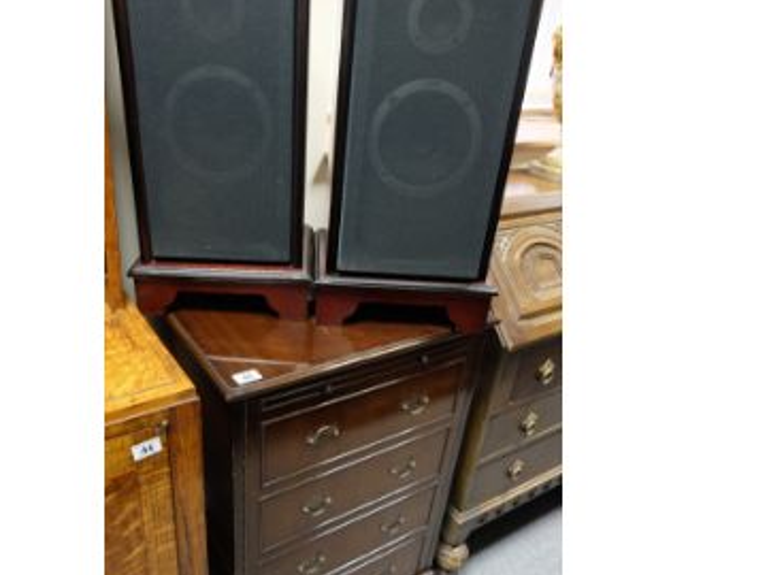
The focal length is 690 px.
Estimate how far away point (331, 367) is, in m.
1.09
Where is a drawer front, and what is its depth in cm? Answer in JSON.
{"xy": [356, 422], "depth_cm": 119.8}
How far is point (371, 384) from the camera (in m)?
1.17
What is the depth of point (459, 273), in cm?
114.5
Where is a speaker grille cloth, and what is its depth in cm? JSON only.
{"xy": [431, 101], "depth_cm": 102.1}
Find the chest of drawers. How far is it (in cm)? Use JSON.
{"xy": [514, 373], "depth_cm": 141.8}
